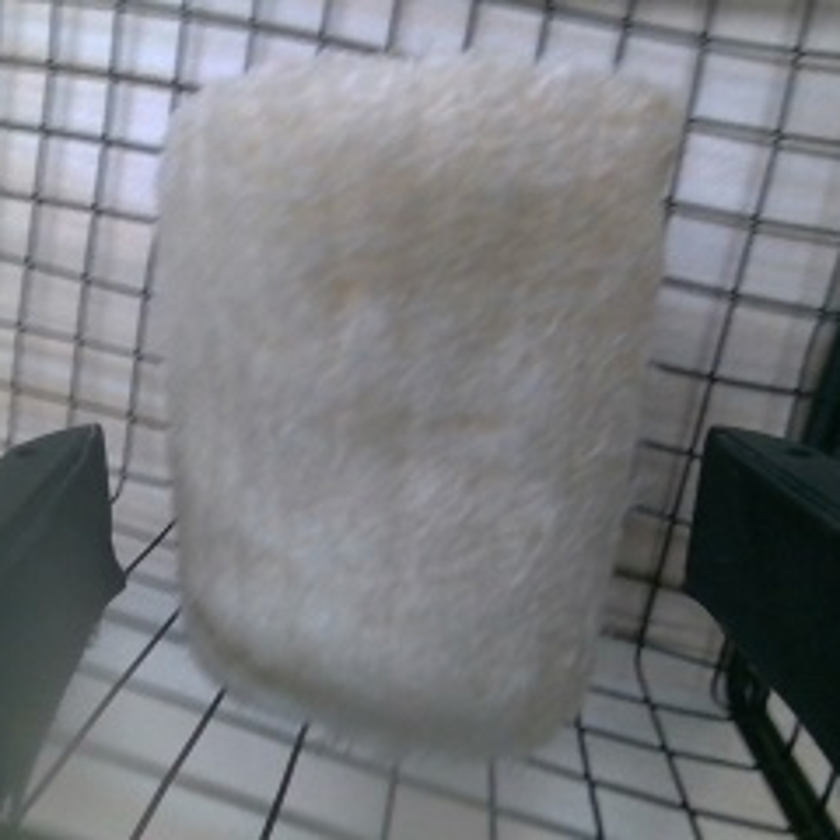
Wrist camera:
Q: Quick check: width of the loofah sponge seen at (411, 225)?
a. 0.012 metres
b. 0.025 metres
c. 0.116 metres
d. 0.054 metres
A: d
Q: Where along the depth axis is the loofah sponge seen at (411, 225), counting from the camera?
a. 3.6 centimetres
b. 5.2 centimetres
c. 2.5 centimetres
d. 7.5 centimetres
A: d
